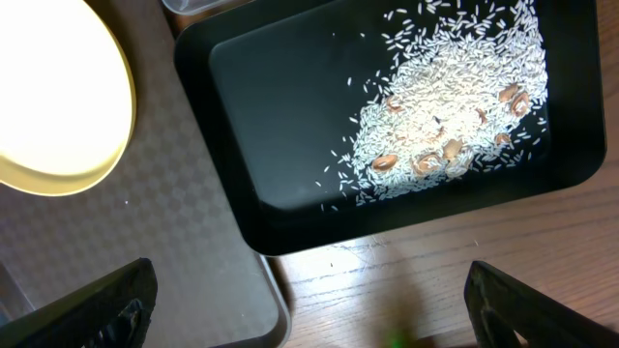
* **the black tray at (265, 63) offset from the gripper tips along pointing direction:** 19.6 cm.
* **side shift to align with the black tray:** 3.5 cm left.
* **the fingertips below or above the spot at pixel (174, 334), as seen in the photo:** Above.
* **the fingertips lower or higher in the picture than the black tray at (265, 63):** Lower.
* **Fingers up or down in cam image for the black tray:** Up.
